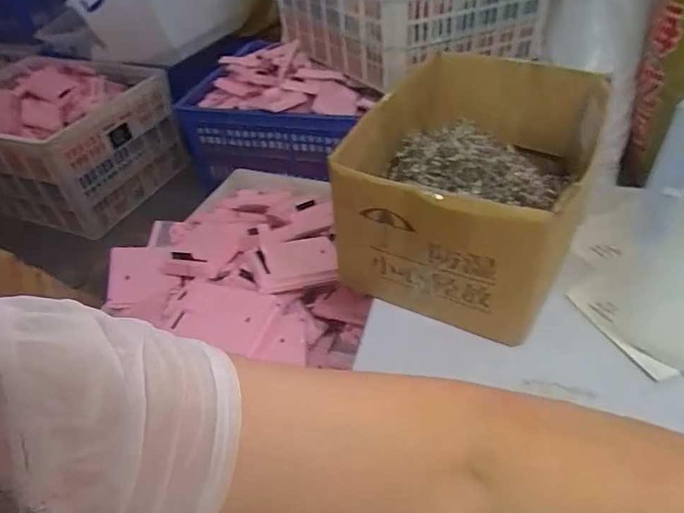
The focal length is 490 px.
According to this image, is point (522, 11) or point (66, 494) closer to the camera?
point (66, 494)

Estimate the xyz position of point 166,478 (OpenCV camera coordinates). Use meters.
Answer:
(-0.072, 0.091, 0.202)

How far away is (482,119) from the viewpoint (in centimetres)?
68.6

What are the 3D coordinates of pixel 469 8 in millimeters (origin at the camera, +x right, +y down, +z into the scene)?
(360, -703, 1403)

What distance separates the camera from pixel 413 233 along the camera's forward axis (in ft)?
1.601

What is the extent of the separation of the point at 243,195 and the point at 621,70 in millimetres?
1323

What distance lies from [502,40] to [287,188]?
0.855 metres

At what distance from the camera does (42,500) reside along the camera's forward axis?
171mm

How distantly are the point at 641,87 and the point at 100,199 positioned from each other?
1897mm

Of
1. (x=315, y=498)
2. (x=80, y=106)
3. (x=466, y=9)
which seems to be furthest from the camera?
(x=80, y=106)

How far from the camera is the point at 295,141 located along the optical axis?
1636 mm

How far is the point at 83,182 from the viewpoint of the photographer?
5.771 ft

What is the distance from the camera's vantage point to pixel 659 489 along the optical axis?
10.43 inches

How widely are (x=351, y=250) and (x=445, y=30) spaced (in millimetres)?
1096

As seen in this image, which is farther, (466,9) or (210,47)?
(210,47)

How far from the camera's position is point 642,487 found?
0.267 meters

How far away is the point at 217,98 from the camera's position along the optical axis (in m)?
1.760

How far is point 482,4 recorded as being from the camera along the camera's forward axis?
1.421 metres

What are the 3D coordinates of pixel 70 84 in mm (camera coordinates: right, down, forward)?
(-1046, -664, 1884)

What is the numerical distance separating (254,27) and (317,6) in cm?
67.3

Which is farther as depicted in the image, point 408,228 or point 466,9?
point 466,9

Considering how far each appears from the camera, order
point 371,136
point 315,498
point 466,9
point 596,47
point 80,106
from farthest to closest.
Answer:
point 80,106
point 596,47
point 466,9
point 371,136
point 315,498

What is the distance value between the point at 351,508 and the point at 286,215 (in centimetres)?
86.7
